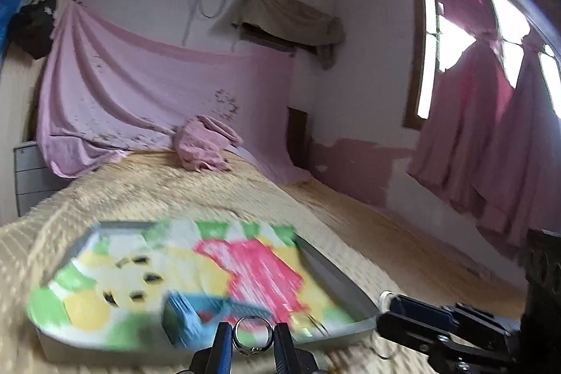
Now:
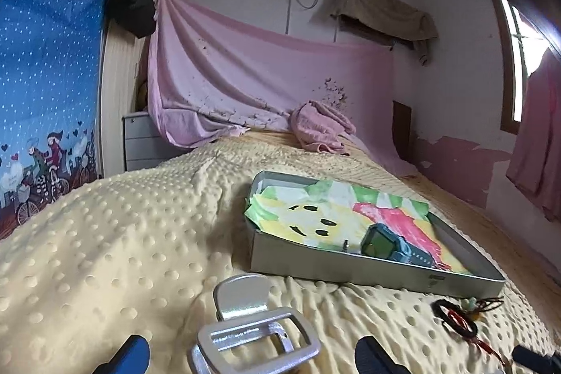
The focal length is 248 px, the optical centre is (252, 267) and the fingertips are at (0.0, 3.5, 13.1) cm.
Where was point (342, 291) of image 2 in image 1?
out of view
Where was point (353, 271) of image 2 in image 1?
[140, 358]
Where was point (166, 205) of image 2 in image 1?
out of view
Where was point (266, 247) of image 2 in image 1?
[47, 345]
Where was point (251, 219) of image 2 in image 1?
[33, 315]
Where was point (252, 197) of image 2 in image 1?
[66, 265]
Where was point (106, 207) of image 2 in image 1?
out of view
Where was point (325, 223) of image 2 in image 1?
[148, 280]
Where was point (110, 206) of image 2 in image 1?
out of view
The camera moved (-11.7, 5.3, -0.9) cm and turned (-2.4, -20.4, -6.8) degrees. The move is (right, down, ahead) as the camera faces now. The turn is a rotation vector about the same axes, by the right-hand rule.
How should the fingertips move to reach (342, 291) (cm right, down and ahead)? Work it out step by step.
In image 1: out of view, so can't triangulate
Depth ≈ 19.4 cm
Right of the camera ≈ 7.4 cm
Down from the camera ≈ 2.0 cm
Offset = (right, down, depth) - fingertips = (7.4, 2.0, 19.4) - (0.0, 3.5, 13.1) = (7.4, -1.5, 6.3) cm
Is that point where the fingertips would close? no
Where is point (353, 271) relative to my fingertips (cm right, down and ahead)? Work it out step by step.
In image 1: (140, 358)
Lens distortion: too large to triangulate
Depth ≈ 19.6 cm
Right of the camera ≈ 8.4 cm
Down from the camera ≈ 0.3 cm
Offset = (right, down, depth) - fingertips = (8.4, 0.3, 19.6) - (0.0, 3.5, 13.1) = (8.4, -3.2, 6.5) cm
Is that point where the fingertips would close? no
